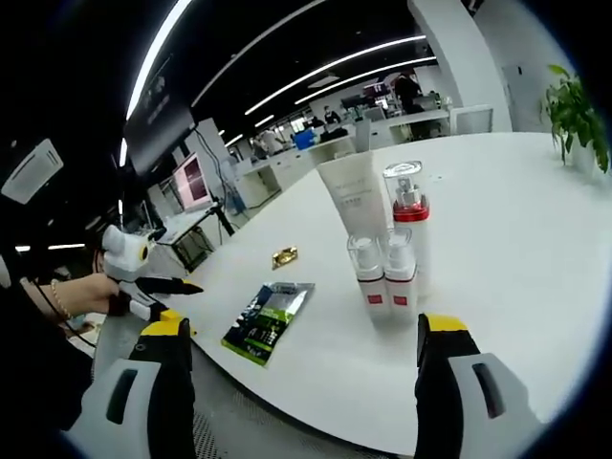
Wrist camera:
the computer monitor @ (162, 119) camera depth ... 0.570 metres
